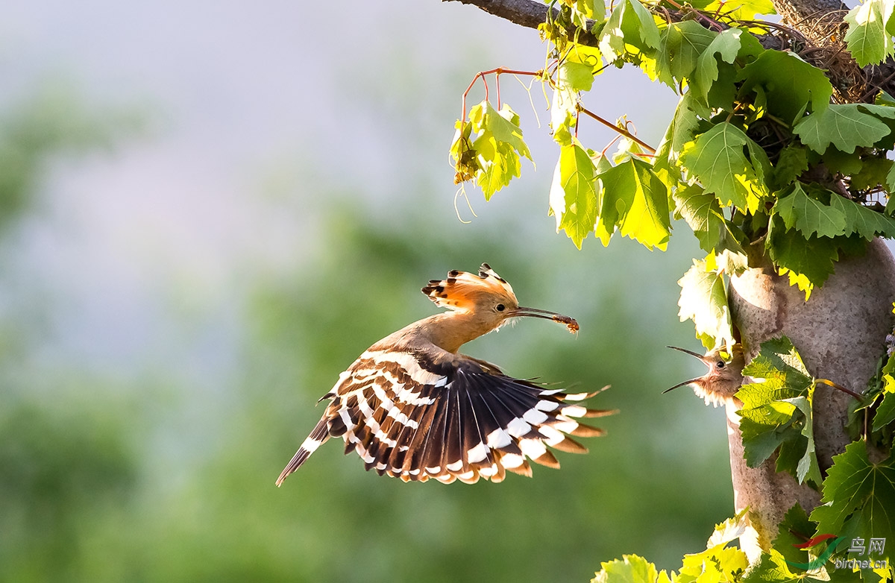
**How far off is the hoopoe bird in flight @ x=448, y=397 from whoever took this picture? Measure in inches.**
About 37.8 in.

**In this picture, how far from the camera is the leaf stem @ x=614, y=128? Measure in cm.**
About 102.4 cm.

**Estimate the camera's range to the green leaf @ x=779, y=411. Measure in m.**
About 0.977 m.

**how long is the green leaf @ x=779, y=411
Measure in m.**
About 0.113 m.

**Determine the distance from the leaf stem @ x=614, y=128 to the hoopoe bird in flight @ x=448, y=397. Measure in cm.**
About 26.1 cm.

